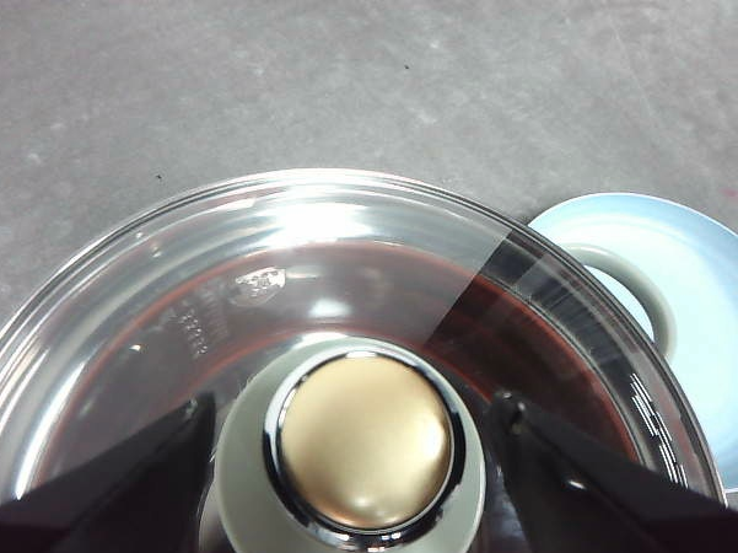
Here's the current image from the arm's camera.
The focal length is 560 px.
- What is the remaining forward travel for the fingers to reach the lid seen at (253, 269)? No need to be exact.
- about 11 cm
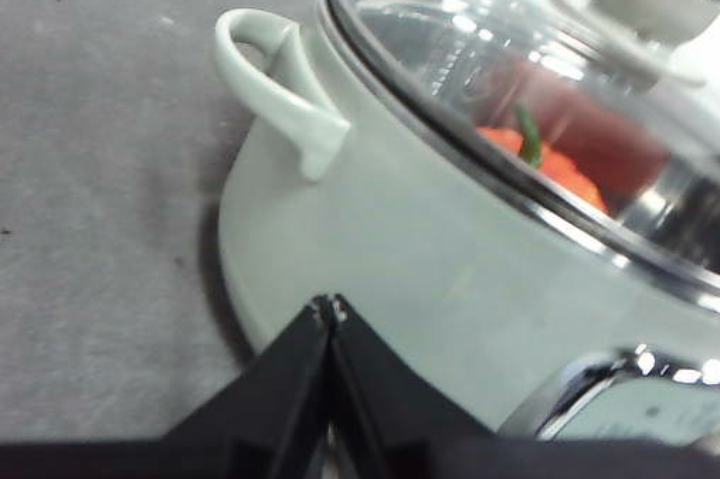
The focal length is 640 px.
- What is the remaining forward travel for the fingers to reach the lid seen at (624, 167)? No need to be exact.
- about 19 cm
